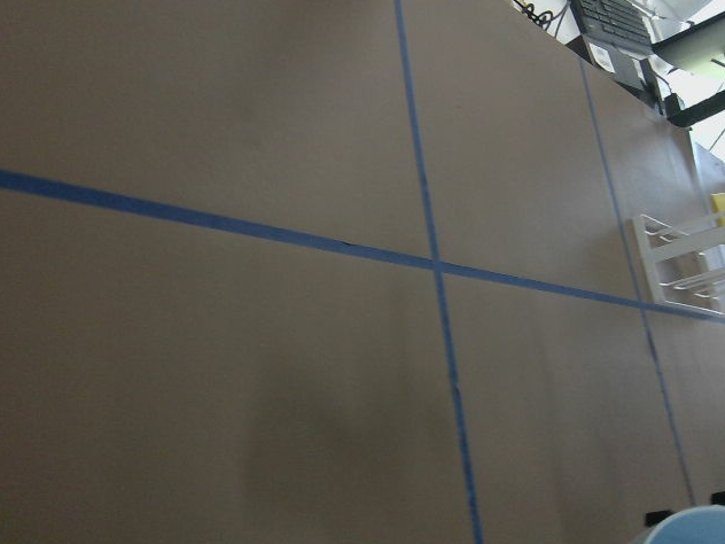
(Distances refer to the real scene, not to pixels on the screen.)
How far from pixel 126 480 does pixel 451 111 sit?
42.5cm

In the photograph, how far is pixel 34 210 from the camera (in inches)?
11.81

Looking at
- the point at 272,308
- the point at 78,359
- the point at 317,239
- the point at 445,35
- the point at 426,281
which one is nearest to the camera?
the point at 78,359

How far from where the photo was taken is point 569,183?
1.974 ft

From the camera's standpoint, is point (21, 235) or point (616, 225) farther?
point (616, 225)

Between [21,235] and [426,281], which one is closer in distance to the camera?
[21,235]

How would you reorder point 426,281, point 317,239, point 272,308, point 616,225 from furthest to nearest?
point 616,225 > point 426,281 > point 317,239 > point 272,308

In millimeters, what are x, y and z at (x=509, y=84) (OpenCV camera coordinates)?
(167, -213, 606)

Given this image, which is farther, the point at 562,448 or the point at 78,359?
the point at 562,448

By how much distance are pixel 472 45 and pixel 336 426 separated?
17.65 inches

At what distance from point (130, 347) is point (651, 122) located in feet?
2.54

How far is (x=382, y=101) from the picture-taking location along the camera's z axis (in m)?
0.48

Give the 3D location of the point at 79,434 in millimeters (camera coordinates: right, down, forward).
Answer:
(-146, 84, 275)

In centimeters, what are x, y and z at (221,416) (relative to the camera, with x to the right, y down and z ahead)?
(-8.3, 8.5, 31.6)

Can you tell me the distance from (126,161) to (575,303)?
423 millimetres

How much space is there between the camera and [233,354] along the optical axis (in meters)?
0.33

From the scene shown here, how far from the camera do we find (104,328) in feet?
0.98

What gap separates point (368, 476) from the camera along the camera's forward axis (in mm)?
351

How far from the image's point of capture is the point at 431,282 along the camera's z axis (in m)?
0.44

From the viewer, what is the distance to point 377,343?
0.39m

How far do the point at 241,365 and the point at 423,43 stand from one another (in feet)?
1.27

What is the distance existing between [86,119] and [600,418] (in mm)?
482

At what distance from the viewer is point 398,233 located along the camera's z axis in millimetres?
439
